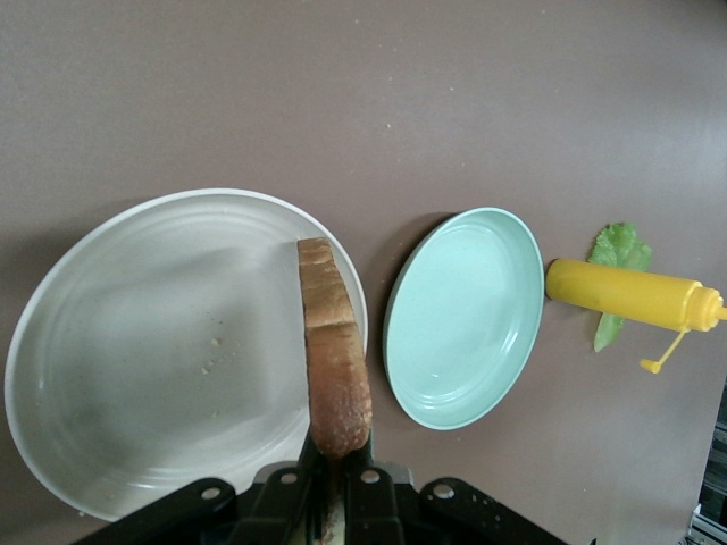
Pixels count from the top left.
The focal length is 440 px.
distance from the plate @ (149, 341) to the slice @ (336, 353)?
Close to 16.1 cm.

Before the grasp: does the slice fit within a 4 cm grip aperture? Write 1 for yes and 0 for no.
1

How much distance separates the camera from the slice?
About 13.3 cm from the camera.

